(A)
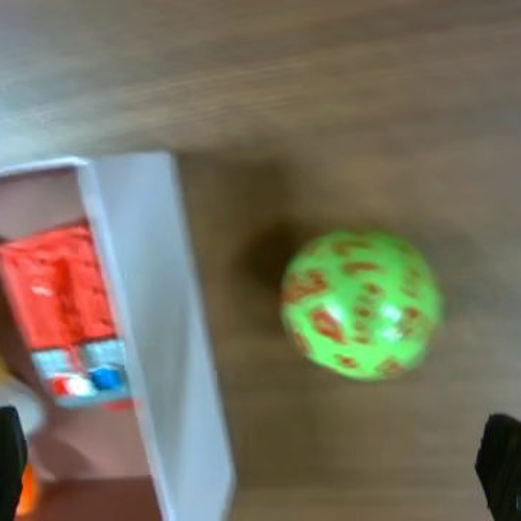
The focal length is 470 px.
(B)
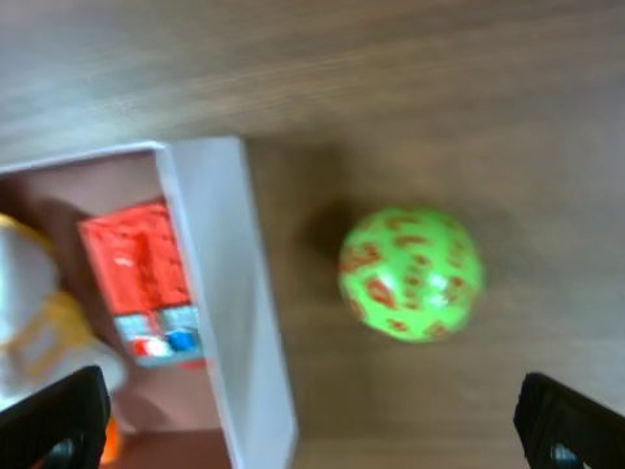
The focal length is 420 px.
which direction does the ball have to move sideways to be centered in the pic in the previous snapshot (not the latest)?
Left.
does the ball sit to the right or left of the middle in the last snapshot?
Right.
